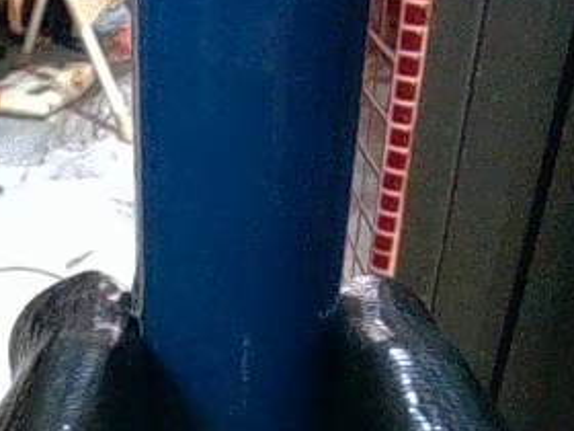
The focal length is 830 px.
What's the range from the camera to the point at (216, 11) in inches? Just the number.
2.7
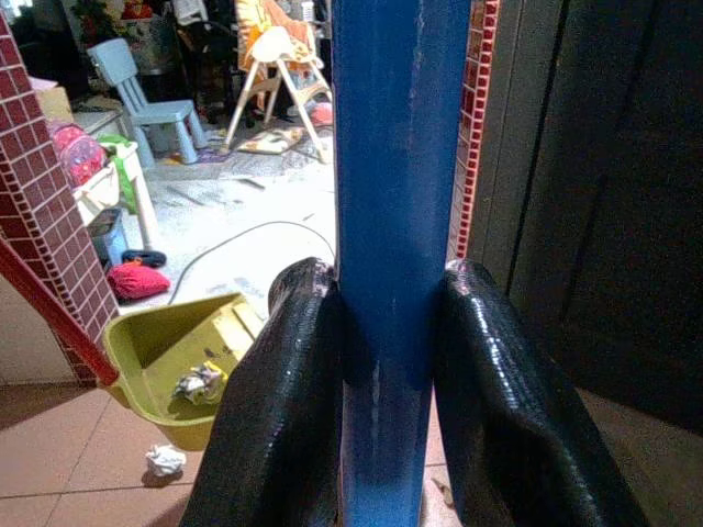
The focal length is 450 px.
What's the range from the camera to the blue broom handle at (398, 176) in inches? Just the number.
2.8
